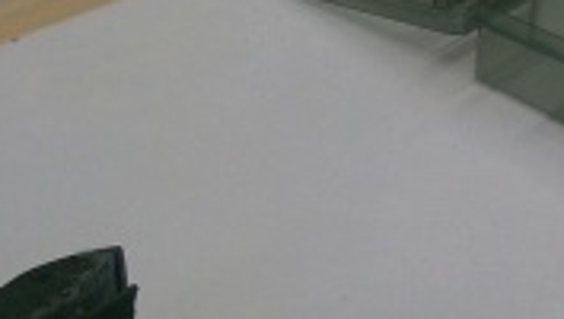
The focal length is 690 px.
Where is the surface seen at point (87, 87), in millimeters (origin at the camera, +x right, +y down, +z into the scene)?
(-91, -33, 363)

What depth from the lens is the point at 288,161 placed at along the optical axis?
0.30 m

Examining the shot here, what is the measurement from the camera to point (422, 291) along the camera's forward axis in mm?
240

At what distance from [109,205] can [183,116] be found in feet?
0.20

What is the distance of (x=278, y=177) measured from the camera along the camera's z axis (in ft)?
0.97

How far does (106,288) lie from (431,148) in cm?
23.5

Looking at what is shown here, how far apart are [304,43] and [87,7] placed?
13.2cm

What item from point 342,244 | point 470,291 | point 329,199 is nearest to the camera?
point 470,291

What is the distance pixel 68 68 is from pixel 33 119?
0.04 m

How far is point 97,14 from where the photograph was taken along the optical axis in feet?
1.39

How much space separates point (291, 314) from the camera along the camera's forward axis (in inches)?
9.45

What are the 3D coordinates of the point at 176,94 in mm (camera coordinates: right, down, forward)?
(-48, -30, 352)

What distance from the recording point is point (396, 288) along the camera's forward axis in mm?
242

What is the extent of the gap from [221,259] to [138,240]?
0.115 ft

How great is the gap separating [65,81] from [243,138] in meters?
0.10

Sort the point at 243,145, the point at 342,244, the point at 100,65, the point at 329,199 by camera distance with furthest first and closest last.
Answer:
the point at 100,65 → the point at 243,145 → the point at 329,199 → the point at 342,244

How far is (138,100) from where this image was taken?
35.1 cm

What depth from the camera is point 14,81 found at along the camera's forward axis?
374 millimetres

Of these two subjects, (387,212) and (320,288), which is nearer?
(320,288)

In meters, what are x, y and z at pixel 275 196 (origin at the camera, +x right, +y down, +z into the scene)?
(-0.001, 0.015, 0.288)

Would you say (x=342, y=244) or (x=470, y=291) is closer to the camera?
(x=470, y=291)

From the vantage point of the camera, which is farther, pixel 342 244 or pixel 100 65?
pixel 100 65

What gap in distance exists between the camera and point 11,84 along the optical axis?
37.2 cm
